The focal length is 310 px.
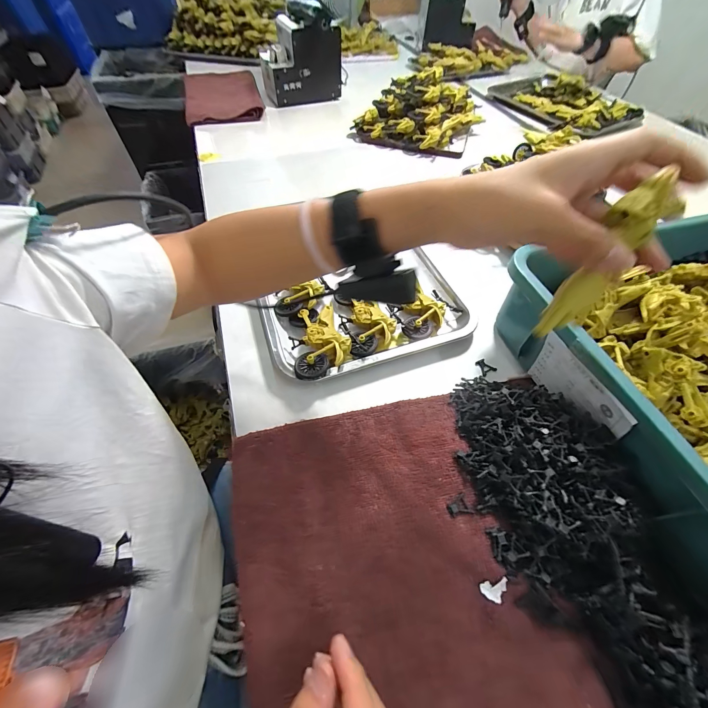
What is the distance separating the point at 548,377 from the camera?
1.103 ft

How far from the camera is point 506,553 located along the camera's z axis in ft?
0.849

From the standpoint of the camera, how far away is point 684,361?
11.64 inches

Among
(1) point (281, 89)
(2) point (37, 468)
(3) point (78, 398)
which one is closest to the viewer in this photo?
(2) point (37, 468)

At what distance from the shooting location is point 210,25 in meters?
1.003

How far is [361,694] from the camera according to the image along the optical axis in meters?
0.163

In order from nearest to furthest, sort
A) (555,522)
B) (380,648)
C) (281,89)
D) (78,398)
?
(78,398)
(380,648)
(555,522)
(281,89)

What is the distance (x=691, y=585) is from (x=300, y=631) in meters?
0.291

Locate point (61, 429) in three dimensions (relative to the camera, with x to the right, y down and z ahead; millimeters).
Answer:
(-162, 42, 173)

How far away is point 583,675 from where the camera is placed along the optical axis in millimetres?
226

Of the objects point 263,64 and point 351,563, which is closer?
point 351,563

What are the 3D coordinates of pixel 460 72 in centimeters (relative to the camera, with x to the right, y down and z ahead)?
(31.5, -83.4, 92.3)

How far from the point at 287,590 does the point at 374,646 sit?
76 millimetres

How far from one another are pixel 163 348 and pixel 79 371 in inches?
31.88

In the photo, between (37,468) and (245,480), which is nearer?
(37,468)

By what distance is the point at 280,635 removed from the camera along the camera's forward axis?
0.766 feet

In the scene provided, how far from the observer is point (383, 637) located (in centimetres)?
23.3

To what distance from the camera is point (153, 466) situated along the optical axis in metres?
0.250

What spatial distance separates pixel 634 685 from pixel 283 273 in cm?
39.0

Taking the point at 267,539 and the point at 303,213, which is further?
the point at 267,539

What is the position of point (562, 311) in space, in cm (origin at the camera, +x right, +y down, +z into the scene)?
(13.8, -2.8, 20.7)

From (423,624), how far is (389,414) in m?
0.171

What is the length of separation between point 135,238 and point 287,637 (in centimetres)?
31.3
